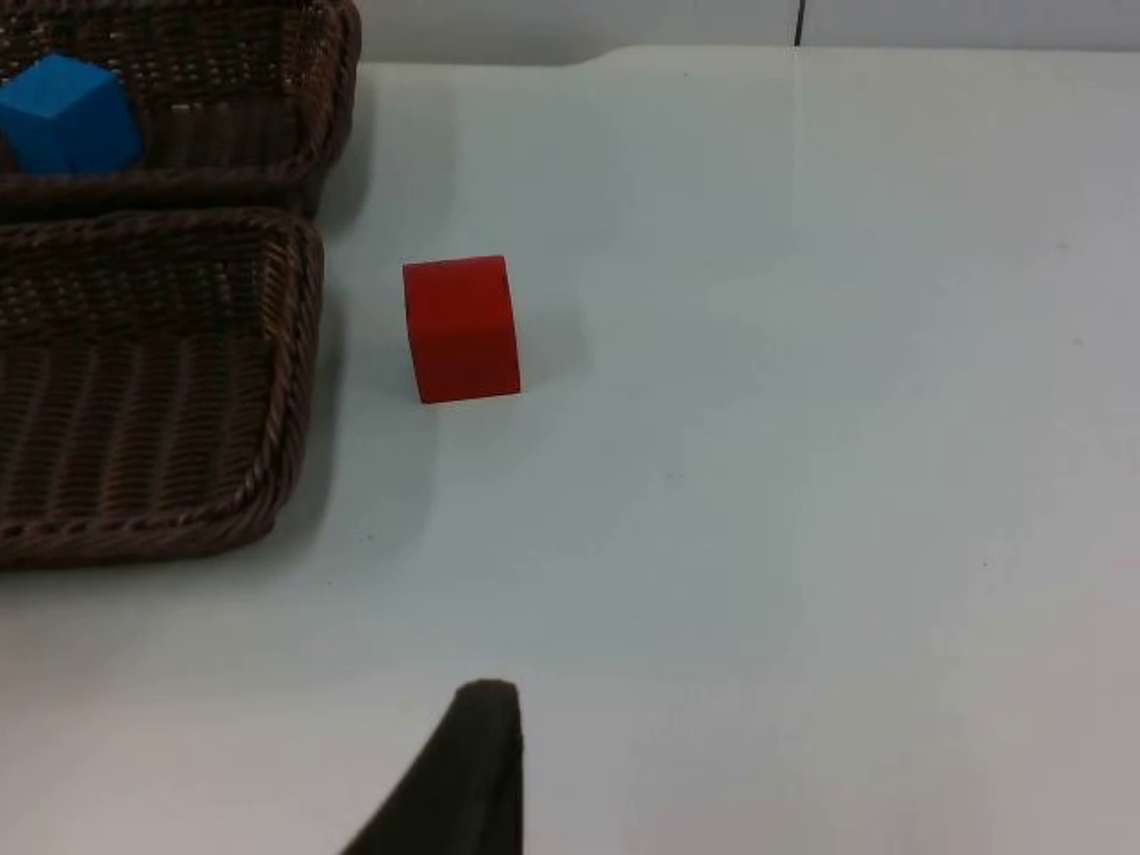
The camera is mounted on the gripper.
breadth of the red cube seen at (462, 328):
0.048 m
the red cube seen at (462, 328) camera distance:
0.492 m
